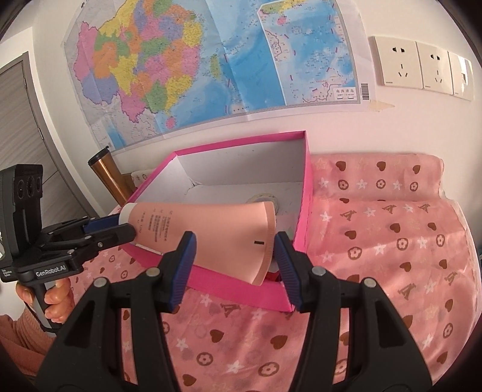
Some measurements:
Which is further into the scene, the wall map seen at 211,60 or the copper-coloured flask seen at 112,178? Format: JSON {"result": "copper-coloured flask"}
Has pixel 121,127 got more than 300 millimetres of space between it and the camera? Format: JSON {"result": true}
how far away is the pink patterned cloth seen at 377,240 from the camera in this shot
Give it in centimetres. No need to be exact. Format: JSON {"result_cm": 19}
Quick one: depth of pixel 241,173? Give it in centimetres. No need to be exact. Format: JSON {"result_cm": 38}
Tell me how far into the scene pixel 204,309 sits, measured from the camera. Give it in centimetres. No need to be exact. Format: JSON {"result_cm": 21}
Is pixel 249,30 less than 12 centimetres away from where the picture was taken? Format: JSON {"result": false}
